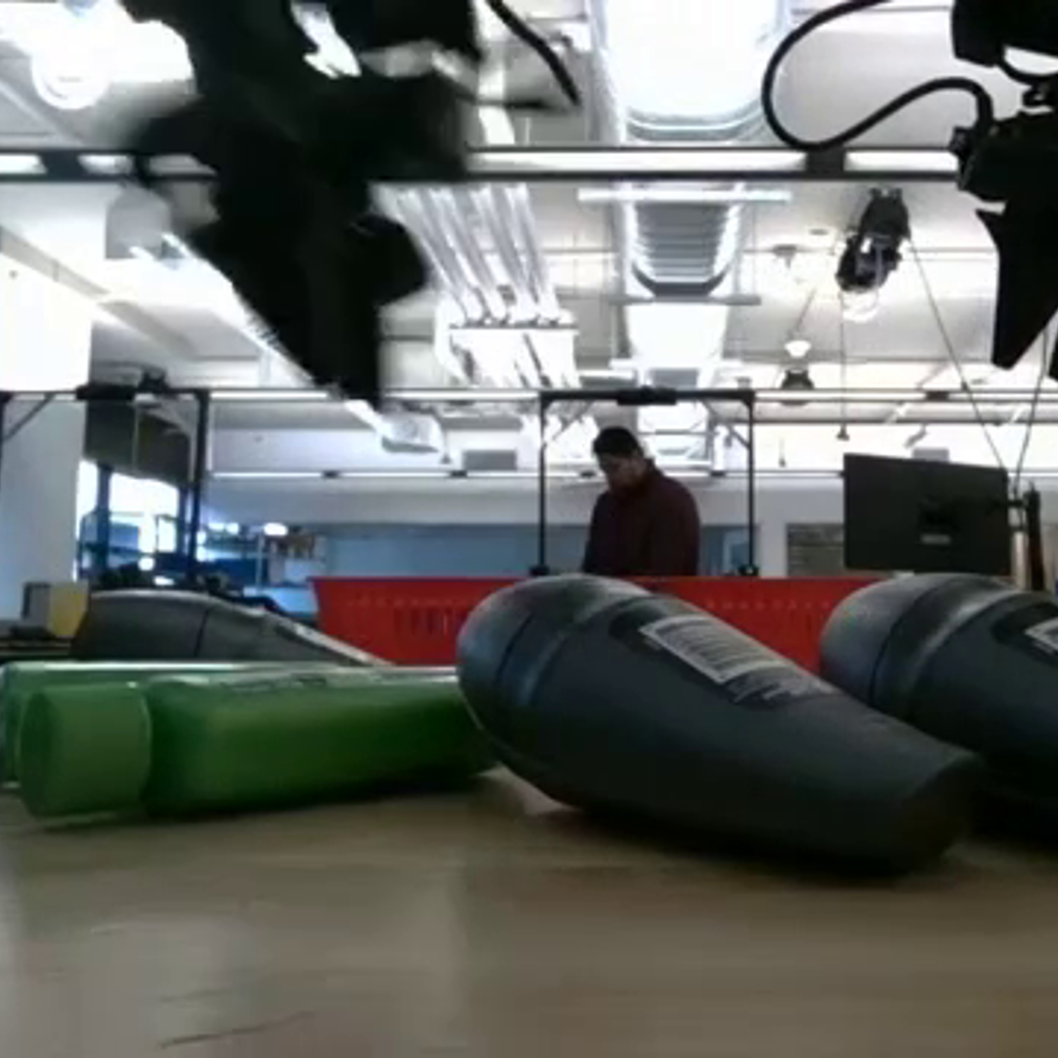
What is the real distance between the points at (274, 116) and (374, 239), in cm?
13.9
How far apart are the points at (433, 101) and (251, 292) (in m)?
0.109
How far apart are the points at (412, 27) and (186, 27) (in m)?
0.095
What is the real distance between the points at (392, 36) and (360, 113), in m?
0.069
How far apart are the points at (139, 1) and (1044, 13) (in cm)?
43.0
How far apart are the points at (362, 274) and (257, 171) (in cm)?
9.1
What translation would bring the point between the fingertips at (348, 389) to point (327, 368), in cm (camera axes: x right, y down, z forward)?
0.1, -0.4, -2.8
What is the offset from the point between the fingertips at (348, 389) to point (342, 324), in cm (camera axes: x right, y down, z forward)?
-1.3, -3.5, 3.3
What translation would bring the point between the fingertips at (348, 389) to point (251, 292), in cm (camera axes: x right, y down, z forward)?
-2.7, -3.3, -3.4
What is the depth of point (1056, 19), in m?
0.480
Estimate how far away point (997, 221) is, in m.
0.467
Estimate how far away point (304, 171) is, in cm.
35.8
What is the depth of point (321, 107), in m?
0.393
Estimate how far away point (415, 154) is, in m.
0.419
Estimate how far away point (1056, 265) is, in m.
0.464
